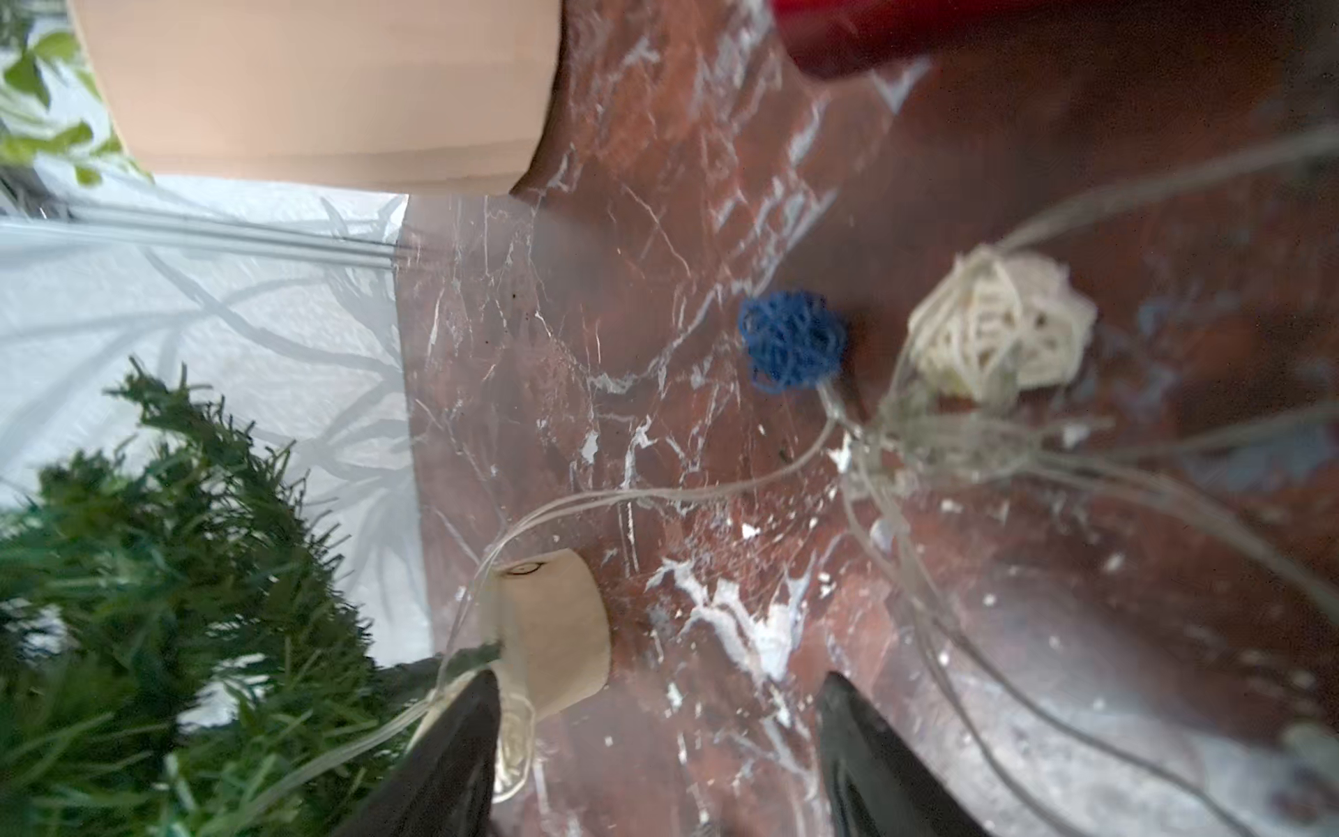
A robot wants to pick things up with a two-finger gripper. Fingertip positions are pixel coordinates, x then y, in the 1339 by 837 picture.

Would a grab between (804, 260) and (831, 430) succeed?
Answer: Yes

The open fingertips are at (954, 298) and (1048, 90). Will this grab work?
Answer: No

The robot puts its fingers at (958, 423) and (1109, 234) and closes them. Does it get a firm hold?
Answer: Yes

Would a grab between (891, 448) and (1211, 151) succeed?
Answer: Yes

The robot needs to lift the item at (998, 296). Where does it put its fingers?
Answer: [[984, 448], [1051, 203]]

